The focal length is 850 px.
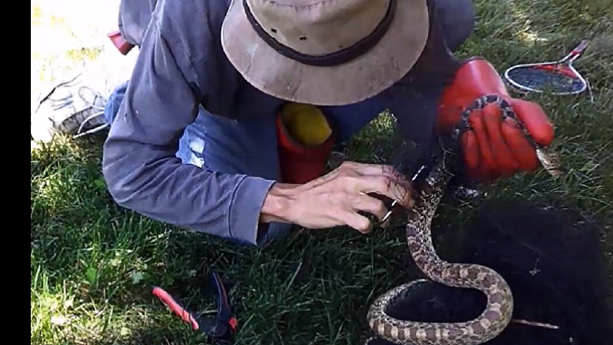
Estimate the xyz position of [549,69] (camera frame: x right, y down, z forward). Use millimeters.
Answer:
(395, -167, 1379)

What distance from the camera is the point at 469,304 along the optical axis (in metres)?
1.43

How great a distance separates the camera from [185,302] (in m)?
1.67

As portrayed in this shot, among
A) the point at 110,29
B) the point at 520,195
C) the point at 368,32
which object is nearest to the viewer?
the point at 368,32

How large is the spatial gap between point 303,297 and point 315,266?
6 centimetres

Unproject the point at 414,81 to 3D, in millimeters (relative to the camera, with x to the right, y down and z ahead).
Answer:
(166, -140, 1305)

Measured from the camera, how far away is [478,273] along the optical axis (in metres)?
1.44

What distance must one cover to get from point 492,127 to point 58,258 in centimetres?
93

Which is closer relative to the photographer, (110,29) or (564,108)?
(564,108)

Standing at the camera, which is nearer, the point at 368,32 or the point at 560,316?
the point at 368,32

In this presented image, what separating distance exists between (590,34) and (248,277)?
773 mm

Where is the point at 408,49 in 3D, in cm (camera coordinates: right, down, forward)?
(15, -18, 123)

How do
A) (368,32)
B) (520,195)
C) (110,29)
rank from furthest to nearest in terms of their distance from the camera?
1. (110,29)
2. (520,195)
3. (368,32)

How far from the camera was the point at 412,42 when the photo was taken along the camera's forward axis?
1.23 meters

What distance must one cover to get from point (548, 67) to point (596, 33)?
9 centimetres

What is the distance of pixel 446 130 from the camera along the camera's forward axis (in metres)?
1.37

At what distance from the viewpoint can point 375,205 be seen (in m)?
1.30

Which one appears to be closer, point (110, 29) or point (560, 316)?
point (560, 316)

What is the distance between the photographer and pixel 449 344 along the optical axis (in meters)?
1.44

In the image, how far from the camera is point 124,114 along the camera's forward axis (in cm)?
135

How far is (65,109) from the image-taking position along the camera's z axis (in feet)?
6.51

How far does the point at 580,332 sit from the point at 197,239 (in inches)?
29.6

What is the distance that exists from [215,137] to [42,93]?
0.66m
